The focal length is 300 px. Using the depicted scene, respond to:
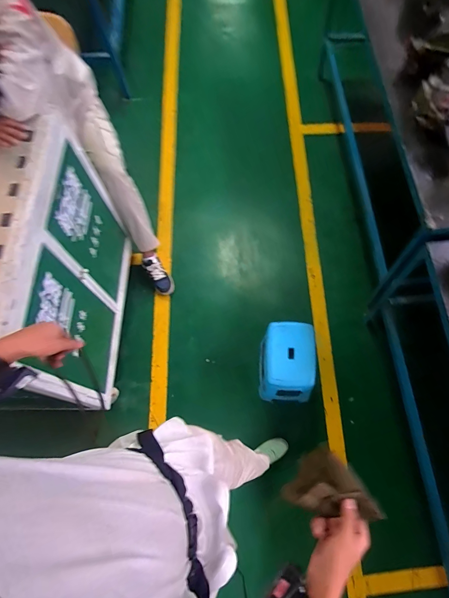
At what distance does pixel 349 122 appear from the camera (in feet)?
7.04

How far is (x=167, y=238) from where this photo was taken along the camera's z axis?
2.02 metres

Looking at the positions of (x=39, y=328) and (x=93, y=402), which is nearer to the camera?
(x=39, y=328)

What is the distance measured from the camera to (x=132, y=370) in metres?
1.64

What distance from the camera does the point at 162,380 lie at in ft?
5.16

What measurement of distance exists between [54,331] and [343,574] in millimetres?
653

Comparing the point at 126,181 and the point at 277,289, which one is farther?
the point at 277,289

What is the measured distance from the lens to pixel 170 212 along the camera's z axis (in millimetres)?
2085

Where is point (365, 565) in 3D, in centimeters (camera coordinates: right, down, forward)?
(66.1, 126.1, 110.6)

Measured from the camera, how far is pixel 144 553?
0.993 feet

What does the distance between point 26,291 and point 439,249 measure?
133.9cm

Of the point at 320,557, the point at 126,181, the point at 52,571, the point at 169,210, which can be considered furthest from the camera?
the point at 169,210

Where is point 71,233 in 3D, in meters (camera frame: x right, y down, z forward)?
(-0.550, -0.210, 1.301)

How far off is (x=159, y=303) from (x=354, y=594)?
68.34 inches

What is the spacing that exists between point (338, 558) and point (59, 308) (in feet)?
3.72

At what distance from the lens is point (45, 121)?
48.42 inches

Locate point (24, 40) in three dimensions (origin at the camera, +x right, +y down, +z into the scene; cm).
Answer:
(-58.1, -74.8, 121.0)

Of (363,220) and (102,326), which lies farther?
(363,220)

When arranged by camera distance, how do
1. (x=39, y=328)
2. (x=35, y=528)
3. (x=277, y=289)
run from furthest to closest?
(x=277, y=289)
(x=39, y=328)
(x=35, y=528)

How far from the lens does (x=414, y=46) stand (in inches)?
51.75

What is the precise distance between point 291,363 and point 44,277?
95.9cm

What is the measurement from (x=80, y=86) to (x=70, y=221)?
601mm

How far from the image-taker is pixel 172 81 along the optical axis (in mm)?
2301
